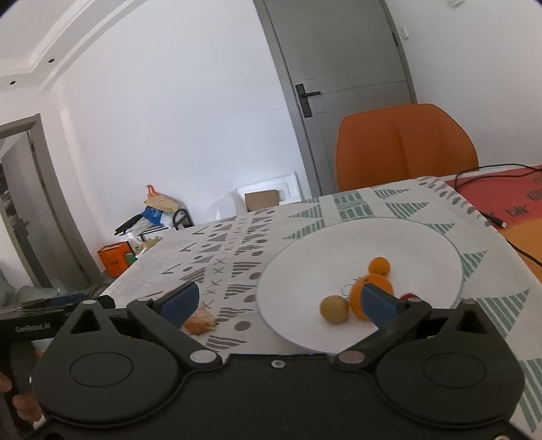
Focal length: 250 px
Can you estimate how wide the brown fruit located at 334,307 actually is?
A. 5.6 centimetres
B. 11.9 centimetres
C. 25.4 centimetres
D. 2.6 centimetres
D
If I drew a straight line from the brown fruit located at 334,307 to the white plate located at 322,265, how long would it be?
A. 2.8 centimetres
B. 8.6 centimetres
C. 1.6 centimetres
D. 4.9 centimetres
B
From this vantage point, how far off is the white plate?
A. 130.3 centimetres
B. 62.3 centimetres
C. 29.8 centimetres
D. 272.8 centimetres
C
Compute the depth of the orange located at 379,266 in camera coordinates.
A. 6.0 centimetres
B. 24.8 centimetres
C. 9.7 centimetres
D. 15.5 centimetres
B
